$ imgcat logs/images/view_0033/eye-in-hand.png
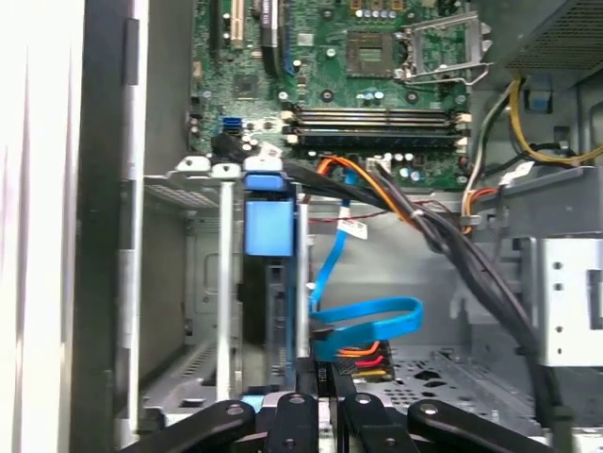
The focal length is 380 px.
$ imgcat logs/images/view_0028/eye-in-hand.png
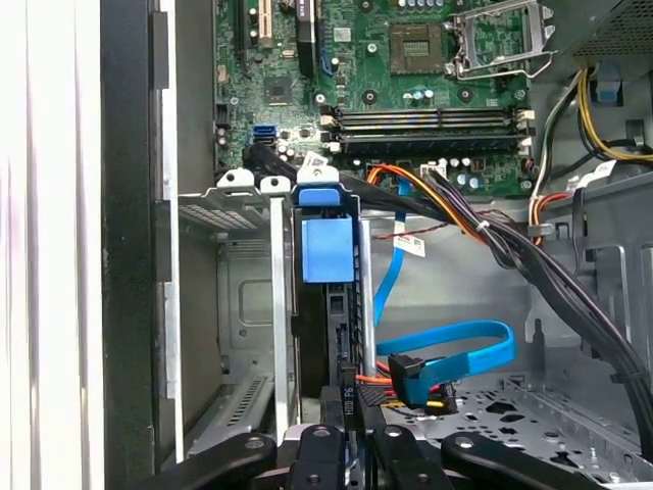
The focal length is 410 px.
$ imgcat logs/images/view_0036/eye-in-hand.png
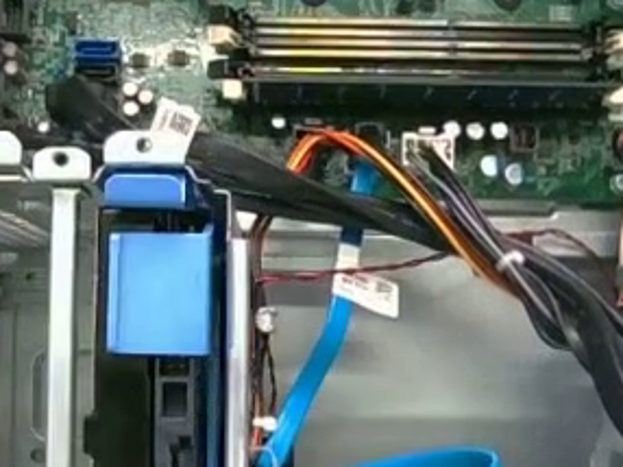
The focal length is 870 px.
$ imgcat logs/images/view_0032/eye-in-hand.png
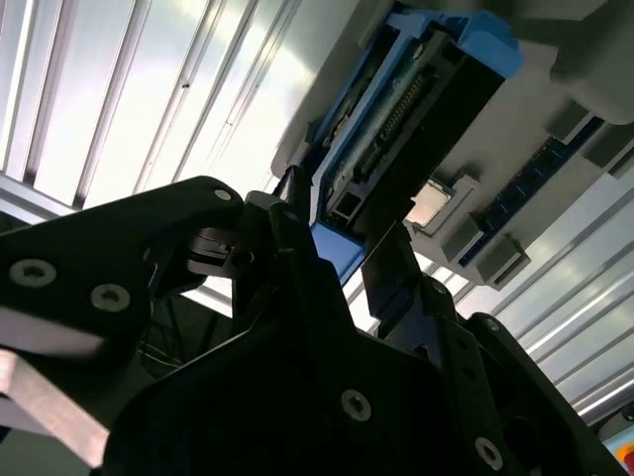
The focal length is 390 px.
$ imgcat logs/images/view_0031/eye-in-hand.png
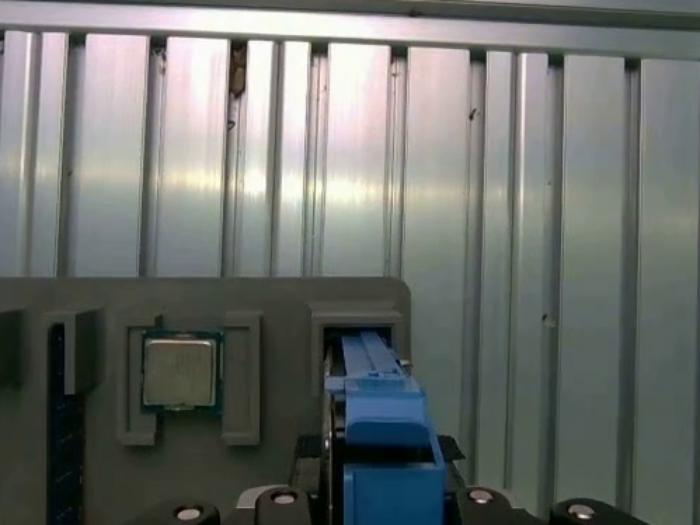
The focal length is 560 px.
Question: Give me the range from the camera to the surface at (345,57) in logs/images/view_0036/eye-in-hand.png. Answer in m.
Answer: That's 0.328 meters.

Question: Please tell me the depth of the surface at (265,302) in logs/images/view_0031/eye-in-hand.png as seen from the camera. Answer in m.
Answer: It's roughly 0.263 meters from the lens.

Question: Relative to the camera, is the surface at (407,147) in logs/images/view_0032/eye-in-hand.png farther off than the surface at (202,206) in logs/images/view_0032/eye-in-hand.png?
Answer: yes

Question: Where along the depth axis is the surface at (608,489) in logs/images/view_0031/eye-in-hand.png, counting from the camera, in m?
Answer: The camera is 0.281 meters from the surface at (608,489) in logs/images/view_0031/eye-in-hand.png.

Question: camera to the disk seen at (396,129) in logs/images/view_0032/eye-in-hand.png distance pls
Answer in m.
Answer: It's about 0.121 meters away.

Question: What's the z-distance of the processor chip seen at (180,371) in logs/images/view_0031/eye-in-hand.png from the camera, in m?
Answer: That's 0.249 meters.

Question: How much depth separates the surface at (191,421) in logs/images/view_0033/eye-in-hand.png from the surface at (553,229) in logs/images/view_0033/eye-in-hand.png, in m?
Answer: 0.118 meters more distance.

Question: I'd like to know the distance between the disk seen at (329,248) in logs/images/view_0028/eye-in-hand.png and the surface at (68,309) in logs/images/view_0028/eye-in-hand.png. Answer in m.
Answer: It's about 0.263 meters.

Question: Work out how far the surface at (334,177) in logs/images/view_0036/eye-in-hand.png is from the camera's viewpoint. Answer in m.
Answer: It's roughly 0.310 meters from the lens.

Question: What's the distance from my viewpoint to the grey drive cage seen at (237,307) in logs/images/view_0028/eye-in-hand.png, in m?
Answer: Estimated at 0.318 meters.

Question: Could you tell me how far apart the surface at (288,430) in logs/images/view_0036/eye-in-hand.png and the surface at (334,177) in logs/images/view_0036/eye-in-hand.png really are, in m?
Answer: About 0.094 meters.

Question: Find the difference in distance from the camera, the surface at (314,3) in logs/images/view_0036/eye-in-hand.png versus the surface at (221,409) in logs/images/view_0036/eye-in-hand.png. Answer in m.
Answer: Roughly 0.147 meters.

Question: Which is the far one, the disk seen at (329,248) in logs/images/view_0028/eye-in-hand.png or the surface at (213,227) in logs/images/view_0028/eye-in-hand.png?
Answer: The farther one is the surface at (213,227) in logs/images/view_0028/eye-in-hand.png.

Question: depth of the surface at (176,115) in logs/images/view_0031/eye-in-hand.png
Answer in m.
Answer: Estimated at 0.270 meters.

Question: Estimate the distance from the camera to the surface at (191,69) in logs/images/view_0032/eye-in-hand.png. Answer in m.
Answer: 0.261 meters, roughly.

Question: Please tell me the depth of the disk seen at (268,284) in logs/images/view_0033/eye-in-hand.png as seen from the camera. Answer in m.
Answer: Its depth is about 0.184 meters.

